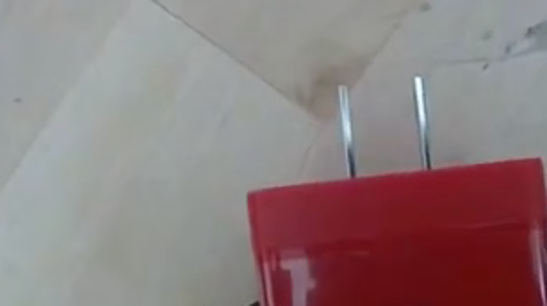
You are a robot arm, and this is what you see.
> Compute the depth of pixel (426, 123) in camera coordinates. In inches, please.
About 4.3 inches.
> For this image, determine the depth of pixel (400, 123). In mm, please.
About 110 millimetres.
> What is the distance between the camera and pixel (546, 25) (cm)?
About 10.6 centimetres.
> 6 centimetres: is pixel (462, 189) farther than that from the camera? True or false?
True.
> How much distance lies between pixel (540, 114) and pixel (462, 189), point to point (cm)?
About 3.4 centimetres.
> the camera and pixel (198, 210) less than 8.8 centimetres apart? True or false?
False.
